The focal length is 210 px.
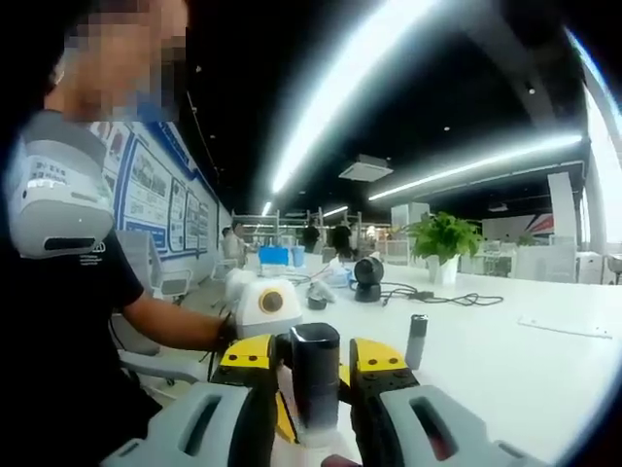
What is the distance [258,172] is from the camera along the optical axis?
447.6 cm

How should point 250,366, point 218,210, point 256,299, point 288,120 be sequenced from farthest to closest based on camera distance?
point 218,210 → point 288,120 → point 256,299 → point 250,366

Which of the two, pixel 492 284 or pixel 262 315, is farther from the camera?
pixel 492 284

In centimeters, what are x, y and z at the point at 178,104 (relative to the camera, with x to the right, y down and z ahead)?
(-180.1, -170.8, 169.3)

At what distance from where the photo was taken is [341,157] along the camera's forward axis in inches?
151.39

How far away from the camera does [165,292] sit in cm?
135.8

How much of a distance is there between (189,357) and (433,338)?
0.516m

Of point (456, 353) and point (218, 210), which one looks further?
point (218, 210)

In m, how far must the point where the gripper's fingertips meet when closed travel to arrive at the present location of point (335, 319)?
0.362

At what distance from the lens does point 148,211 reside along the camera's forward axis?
1.634 metres

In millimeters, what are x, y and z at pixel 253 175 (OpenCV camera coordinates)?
(-1646, -1559, 4647)

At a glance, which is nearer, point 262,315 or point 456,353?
point 262,315

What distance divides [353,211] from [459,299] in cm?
514.0

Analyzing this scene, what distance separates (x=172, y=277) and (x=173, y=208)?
1.446m

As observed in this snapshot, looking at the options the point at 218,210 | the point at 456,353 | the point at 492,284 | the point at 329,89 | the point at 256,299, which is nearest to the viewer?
the point at 256,299

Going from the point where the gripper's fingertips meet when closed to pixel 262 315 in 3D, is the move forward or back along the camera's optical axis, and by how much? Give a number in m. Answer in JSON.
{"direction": "forward", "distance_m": 0.068}

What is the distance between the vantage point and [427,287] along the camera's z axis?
0.757 metres

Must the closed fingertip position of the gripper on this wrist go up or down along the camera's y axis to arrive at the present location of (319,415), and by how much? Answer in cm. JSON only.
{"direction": "down", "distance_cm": 4.6}

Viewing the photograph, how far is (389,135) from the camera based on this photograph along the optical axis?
9.648ft

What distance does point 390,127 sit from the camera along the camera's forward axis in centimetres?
272.2

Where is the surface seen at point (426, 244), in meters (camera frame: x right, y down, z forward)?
(0.439, 0.021, 0.776)

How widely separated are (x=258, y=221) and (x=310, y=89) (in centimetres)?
393.0

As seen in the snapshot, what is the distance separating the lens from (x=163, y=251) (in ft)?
6.843

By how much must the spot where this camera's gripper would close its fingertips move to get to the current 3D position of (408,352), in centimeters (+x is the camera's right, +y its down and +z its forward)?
(11.1, 10.2, 10.9)

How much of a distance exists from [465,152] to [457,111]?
1.233m

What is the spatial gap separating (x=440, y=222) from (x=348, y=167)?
3574mm

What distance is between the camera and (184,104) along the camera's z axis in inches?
72.10
